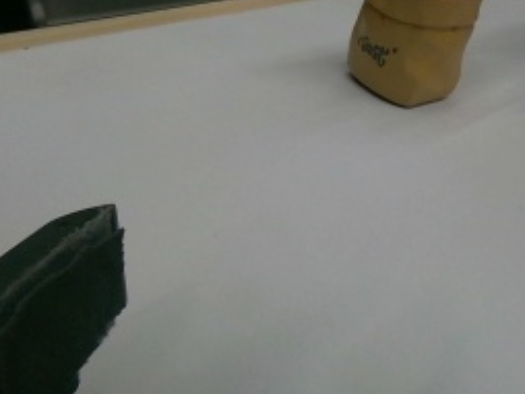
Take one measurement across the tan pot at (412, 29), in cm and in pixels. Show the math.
Physical span: about 7.6 cm
Edge pixels: (357, 17), (461, 52)
Span in the image = sqrt((461 - 357)^2 + (52 - 17)^2) = 110 px
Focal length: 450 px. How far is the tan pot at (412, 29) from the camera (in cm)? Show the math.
Depth = focal length * physical span / span in the image = 450 * 7.6 / 110 = 31.1 cm
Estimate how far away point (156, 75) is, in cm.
32.5
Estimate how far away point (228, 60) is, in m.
0.36
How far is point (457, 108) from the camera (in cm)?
33.1
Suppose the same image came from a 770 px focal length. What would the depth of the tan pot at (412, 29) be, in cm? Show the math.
Depth = focal length * physical span / span in the image = 770 * 7.6 / 110 = 53.2 cm
